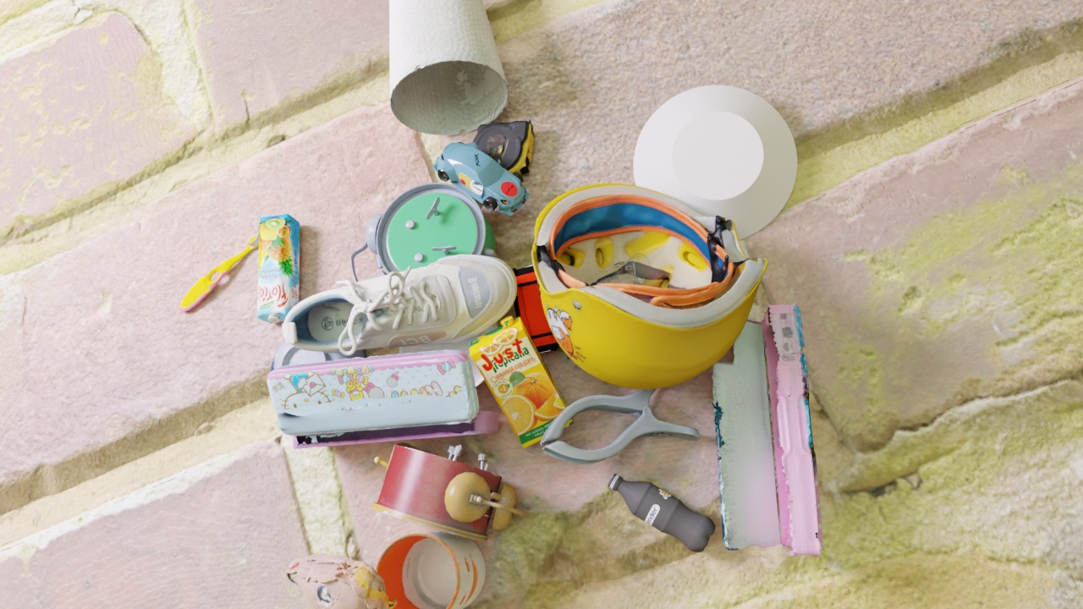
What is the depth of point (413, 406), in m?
0.75
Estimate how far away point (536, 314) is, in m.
0.81
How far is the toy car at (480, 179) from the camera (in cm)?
83.8
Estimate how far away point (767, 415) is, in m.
0.70
